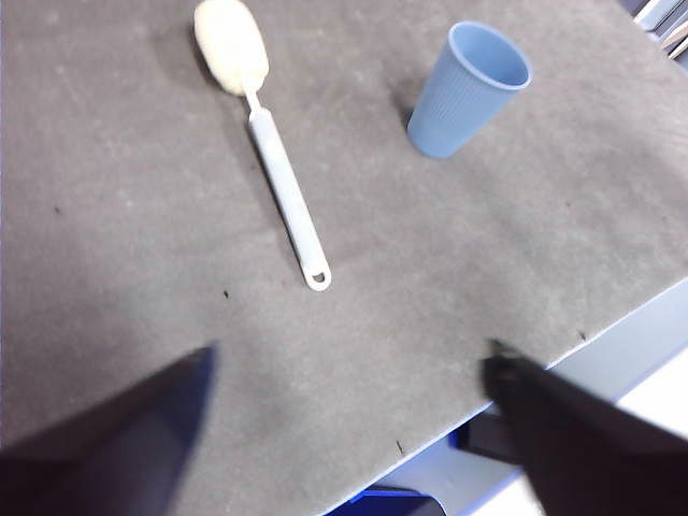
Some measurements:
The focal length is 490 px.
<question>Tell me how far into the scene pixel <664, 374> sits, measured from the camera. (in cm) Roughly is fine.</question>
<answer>Approximately 47 cm.</answer>
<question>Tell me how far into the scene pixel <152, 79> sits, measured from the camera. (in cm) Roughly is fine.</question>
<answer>Approximately 41 cm.</answer>
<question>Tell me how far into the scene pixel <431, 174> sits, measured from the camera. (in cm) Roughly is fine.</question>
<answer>Approximately 48 cm.</answer>
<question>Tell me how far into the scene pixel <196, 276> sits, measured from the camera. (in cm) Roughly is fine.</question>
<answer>Approximately 34 cm.</answer>
